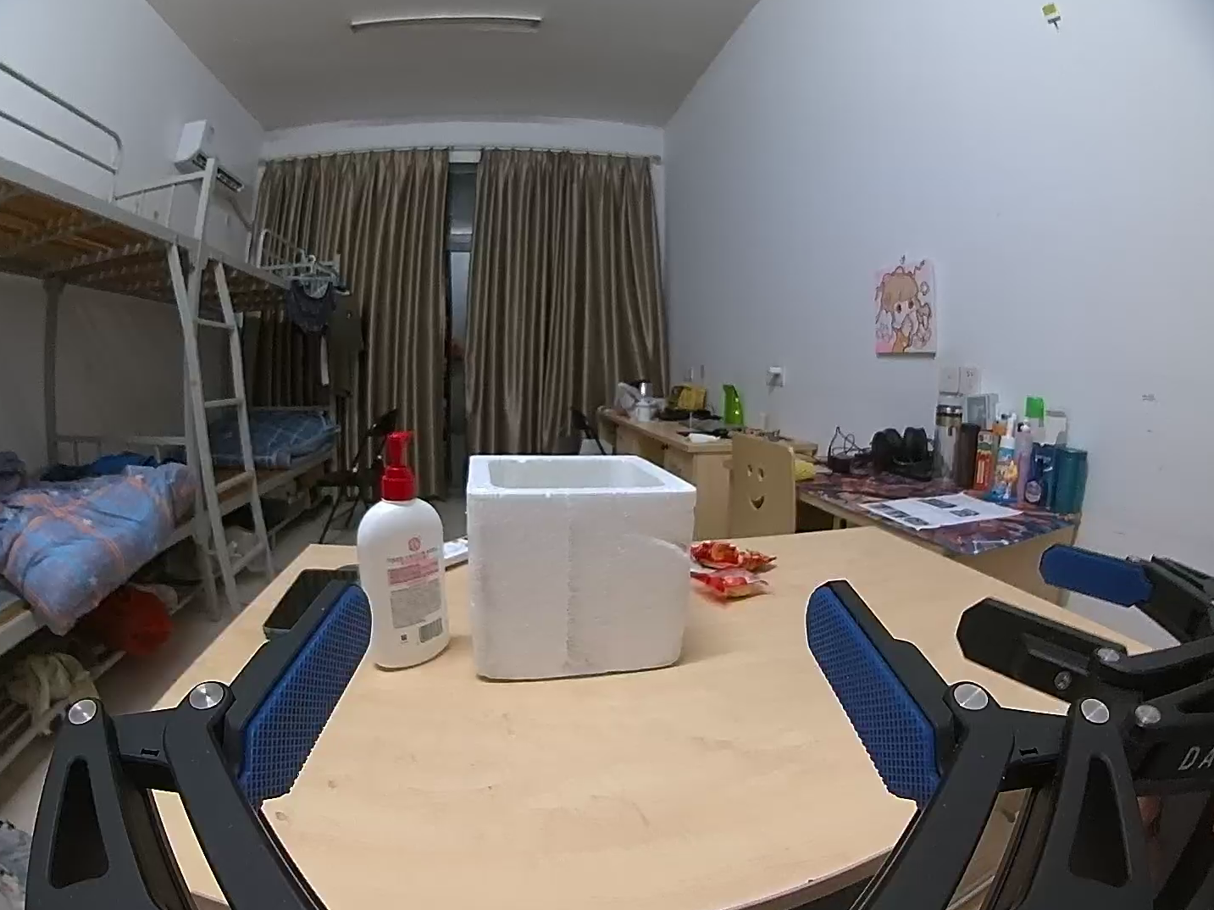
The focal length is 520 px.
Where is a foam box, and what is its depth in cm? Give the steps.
Pixel: (580, 563)
Edge pixels: (468, 568), (690, 568)
Apparent size = 690 - 468 = 222 px
True size ~ 17.1 cm
Depth = focal length * true size / apparent size = 520 * 17.1 / 222 = 40.1 cm
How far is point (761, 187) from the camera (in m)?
2.34
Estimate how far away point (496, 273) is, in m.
3.66
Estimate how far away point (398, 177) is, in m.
3.47
